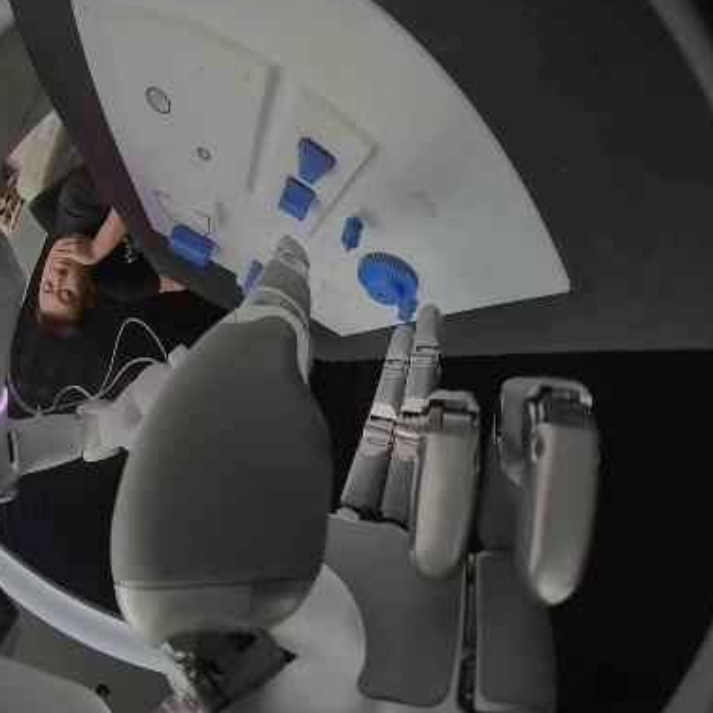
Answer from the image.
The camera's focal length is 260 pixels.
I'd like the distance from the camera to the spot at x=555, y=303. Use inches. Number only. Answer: 7.9
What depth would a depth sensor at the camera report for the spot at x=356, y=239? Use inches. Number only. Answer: 7.2
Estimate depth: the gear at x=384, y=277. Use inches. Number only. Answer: 9.2
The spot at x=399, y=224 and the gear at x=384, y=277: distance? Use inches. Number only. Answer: 1.9
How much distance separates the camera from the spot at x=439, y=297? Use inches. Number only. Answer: 10.3
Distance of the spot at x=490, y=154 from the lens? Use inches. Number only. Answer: 4.7
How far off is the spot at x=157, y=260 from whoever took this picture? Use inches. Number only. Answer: 19.3
